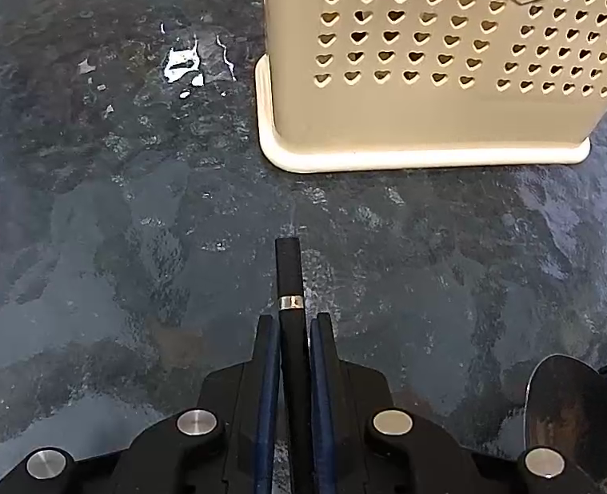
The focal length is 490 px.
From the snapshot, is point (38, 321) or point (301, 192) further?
point (301, 192)

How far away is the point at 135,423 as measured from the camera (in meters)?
0.120

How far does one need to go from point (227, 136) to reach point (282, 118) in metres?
0.030

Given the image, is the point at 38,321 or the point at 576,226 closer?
the point at 38,321

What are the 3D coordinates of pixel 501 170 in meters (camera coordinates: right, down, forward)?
(0.074, -0.027, 0.171)

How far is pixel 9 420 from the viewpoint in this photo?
0.380 ft

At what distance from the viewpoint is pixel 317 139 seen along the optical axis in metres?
0.156

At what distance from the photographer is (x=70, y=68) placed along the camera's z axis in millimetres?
187

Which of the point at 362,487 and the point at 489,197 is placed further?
the point at 489,197

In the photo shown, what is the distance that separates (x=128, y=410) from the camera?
122 mm

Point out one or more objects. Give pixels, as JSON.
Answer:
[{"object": "metal ring", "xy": [292, 303]}]

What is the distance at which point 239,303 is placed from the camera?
0.460 feet

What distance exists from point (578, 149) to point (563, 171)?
0.45 inches

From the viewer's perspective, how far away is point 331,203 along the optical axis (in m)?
0.160

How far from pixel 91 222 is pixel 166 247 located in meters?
0.028

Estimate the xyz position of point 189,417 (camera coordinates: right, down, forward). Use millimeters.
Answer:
(-20, 30, 81)

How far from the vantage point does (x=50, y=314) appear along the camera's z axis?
13.3cm

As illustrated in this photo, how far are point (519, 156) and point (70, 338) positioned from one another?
164 millimetres
